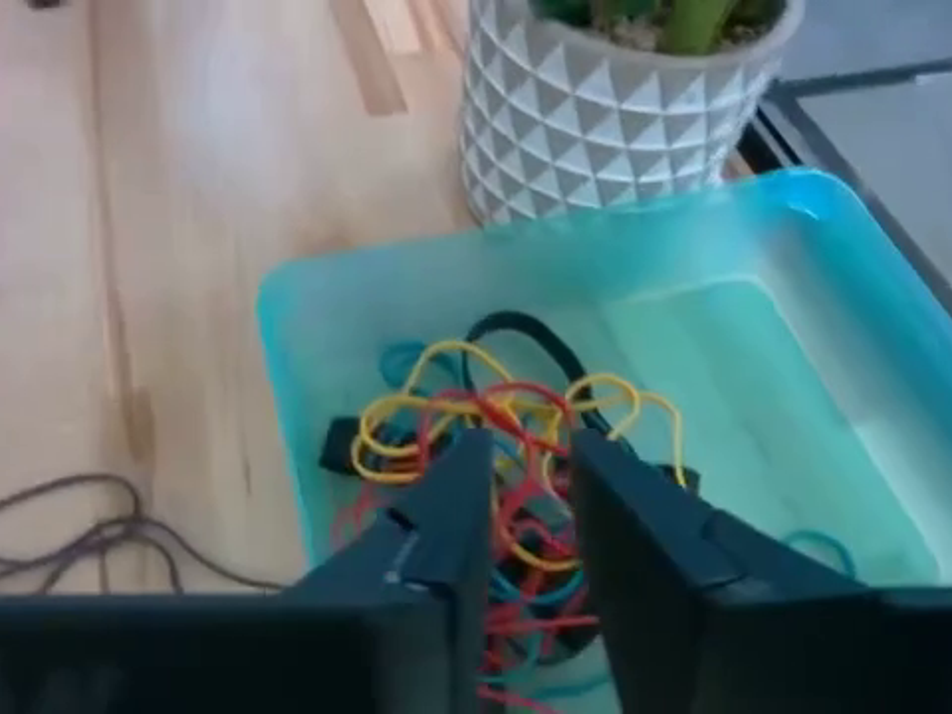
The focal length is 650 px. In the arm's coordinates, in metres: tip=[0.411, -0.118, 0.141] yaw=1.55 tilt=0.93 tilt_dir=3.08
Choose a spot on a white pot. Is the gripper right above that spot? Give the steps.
White pot: pixel (603, 121)
Going straight down, the gripper lands at: (488, 625)
Gap right in the picture ≈ 0.036 m
Gap up in the picture ≈ 0.159 m
Picture right, in the arm's axes = (cos(yaw), sin(yaw)) = (cos(1.55), sin(1.55)) = (0.021, 1.000)
Picture up, in the arm's axes = (-sin(yaw), cos(yaw)) = (-1.000, 0.021)
Move = gap right × picture right + gap up × picture up = 0.036 × (0.021, 1.000) + 0.159 × (-1.000, 0.021) = (-0.158, 0.039) m
New position = tip + move = (0.411, -0.118) + (-0.158, 0.039) = (0.253, -0.079) m
Distance to move = √((-0.158)² + 0.039²) = 0.163 m
Lined up (within 0.02 m)? 0.163 ≥ 0.02, so no
